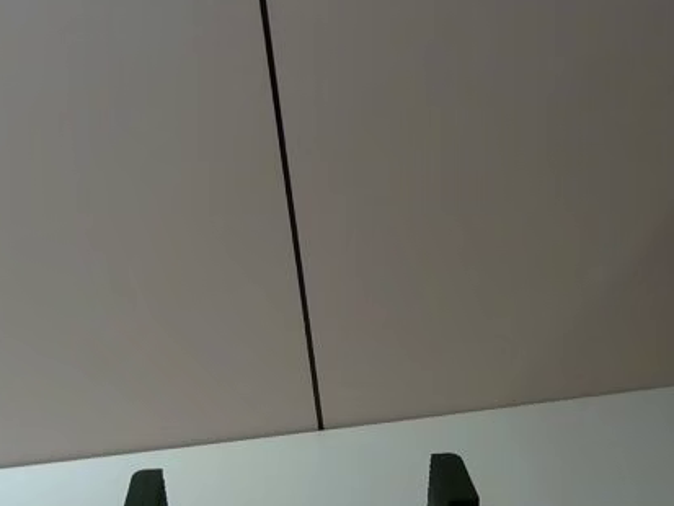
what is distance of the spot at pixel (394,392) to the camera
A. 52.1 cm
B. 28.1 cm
A
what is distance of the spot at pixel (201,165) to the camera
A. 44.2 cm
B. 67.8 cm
A
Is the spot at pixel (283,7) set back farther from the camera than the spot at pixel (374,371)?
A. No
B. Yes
A
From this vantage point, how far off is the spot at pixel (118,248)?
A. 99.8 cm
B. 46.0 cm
B
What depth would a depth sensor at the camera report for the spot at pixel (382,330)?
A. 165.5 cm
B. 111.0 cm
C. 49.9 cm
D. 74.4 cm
C
